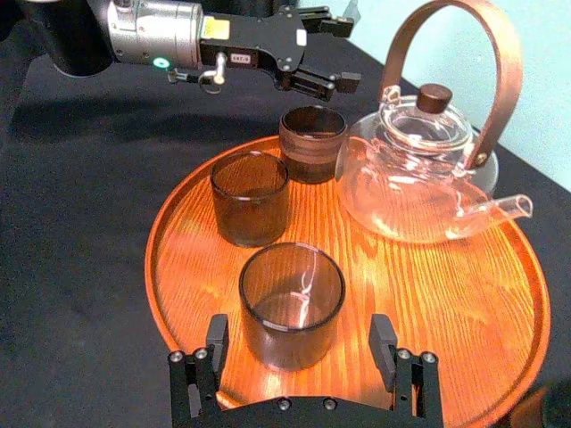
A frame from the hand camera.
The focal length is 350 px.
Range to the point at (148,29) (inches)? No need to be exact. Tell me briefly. About 12 inches.
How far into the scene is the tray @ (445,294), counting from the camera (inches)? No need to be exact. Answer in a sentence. It's 11 inches away.
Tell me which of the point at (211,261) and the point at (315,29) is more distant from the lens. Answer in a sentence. The point at (315,29) is farther.
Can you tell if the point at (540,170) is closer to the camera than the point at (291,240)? no
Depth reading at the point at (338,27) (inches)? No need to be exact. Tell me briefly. 14 inches or so.
